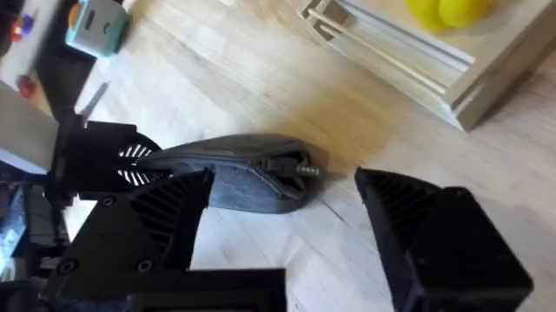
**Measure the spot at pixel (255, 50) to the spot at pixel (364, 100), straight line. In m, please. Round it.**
From the spot at pixel (255, 50) to the spot at pixel (364, 100) it is 0.20 m.

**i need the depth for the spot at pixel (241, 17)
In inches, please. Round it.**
The spot at pixel (241, 17) lies at roughly 19 in from the camera.

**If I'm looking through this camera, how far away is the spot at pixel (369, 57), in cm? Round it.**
Seen from the camera, the spot at pixel (369, 57) lies at a depth of 32 cm.

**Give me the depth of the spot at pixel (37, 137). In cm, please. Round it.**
In this image, the depth of the spot at pixel (37, 137) is roughly 30 cm.

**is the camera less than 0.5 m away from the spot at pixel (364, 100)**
Yes.

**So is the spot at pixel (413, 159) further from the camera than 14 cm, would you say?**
Yes.

